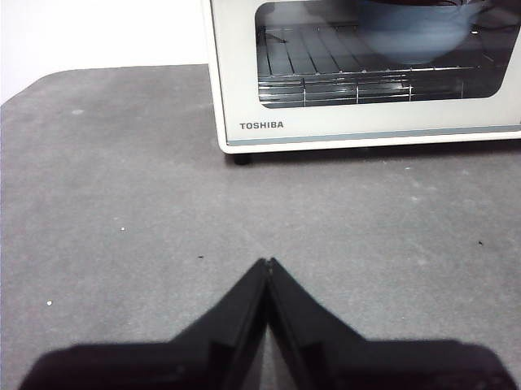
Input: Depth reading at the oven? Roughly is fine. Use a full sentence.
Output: As far as I can tell, the oven is 32 centimetres from the camera.
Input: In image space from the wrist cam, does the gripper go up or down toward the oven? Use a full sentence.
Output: The gripper, to aim squarely at the oven, must move in the image up.
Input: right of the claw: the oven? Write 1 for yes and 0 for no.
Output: 1
